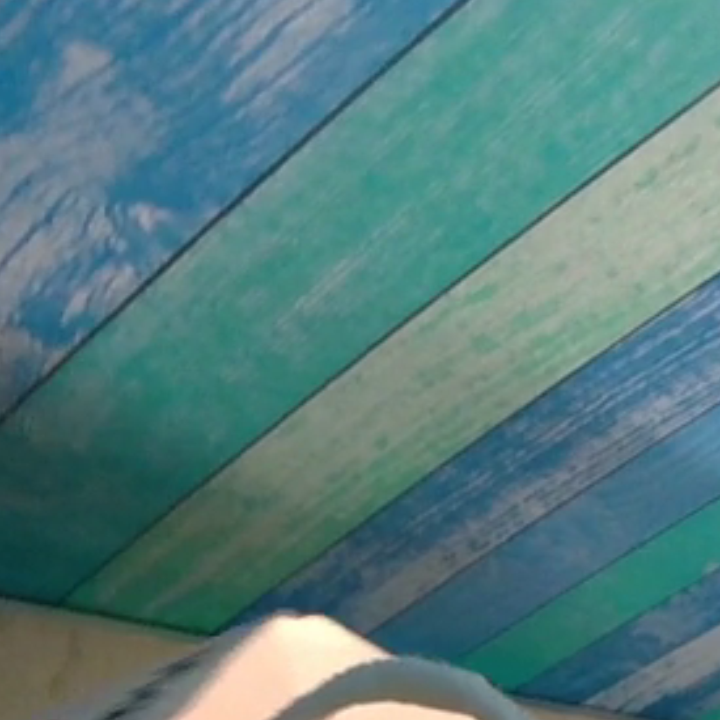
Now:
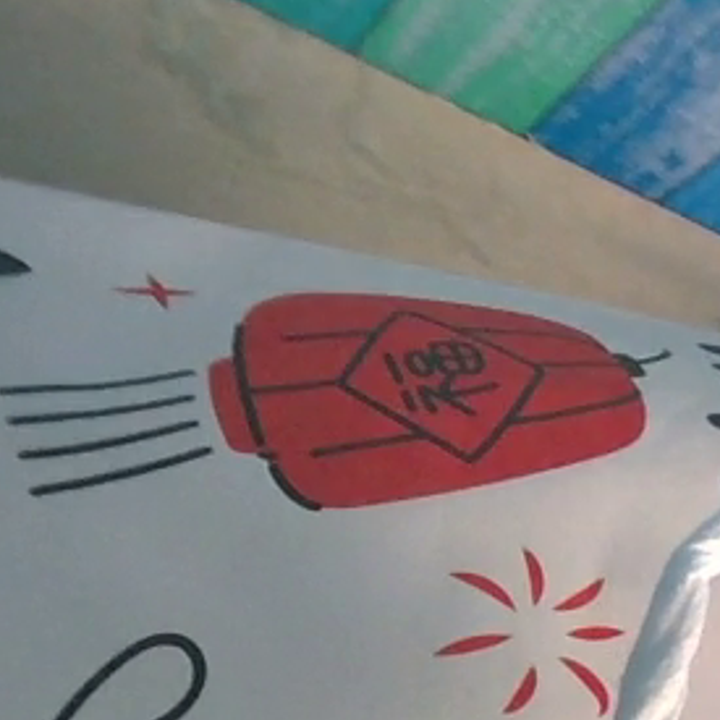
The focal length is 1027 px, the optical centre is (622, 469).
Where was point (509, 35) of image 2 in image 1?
[202, 577]
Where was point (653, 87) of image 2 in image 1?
[327, 591]
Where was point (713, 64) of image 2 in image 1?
[377, 573]
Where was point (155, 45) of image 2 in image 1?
out of view
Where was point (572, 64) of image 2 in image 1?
[257, 587]
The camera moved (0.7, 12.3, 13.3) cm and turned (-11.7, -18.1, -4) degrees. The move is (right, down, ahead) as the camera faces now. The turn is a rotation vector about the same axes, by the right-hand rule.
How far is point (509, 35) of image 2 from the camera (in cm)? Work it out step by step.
Same point in image 1: (202, 577)
Lens distortion: small
Without the rotation = (202, 577) rotated by (11.7, 18.1, 4) degrees = (549, 348)
Shift in y = 348 − 35 = 313 px
Pixels from centre = 348 − 469 = -121 px
Depth = (focal length × move down − pixels from centre × move ahead) / shift = (1027 × 12.3 − (-121) × 13.3) / 313 = (12632.1 − (-1609.3)) / 313 = 14241.4 / 313 = 45.5 cm
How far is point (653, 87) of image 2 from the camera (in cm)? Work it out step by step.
Same point in image 1: (327, 591)
Lens distortion: small
Without the rotation = (327, 591) rotated by (11.7, 18.1, 4) degrees = (660, 369)
Shift in y = 369 − 87 = 282 px
Pixels from centre = 369 − 469 = -100 px
Depth = (focal length × move down − pixels from centre × move ahead) / shift = (1027 × 12.3 − (-100) × 13.3) / 282 = (12632.1 − (-1330)) / 282 = 13962.1 / 282 = 49.5 cm
